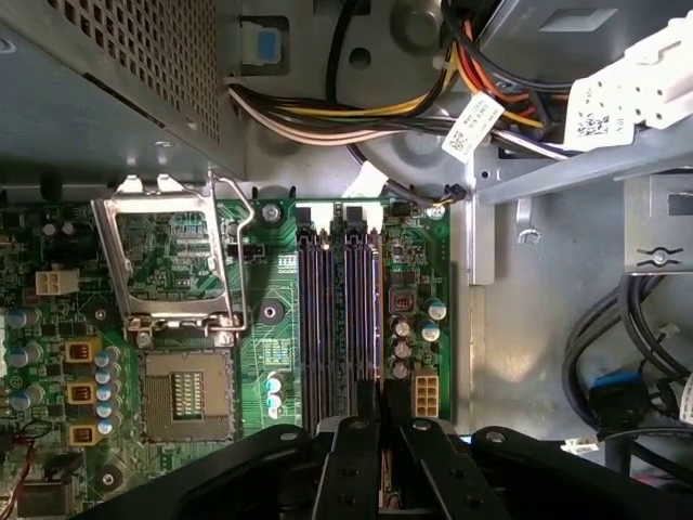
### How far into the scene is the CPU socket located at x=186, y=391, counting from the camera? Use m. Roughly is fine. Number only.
0.19

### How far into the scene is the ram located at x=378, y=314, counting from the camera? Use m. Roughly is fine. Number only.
0.18

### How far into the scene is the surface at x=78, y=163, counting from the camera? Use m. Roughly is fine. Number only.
0.14

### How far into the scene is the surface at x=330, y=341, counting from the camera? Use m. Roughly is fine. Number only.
0.18

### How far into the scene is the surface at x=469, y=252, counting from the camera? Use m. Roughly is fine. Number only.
0.20

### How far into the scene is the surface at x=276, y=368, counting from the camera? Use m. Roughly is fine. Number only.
0.19

